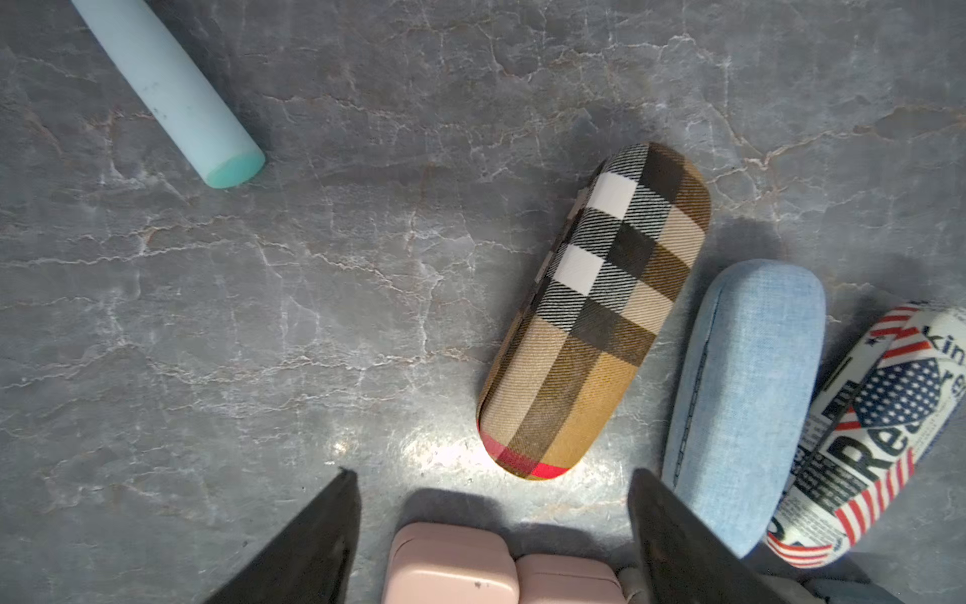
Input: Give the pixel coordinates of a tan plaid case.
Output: 594,313
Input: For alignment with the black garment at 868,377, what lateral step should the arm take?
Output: I can't find the black garment in this picture.
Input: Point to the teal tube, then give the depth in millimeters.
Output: 172,94, 130 mm
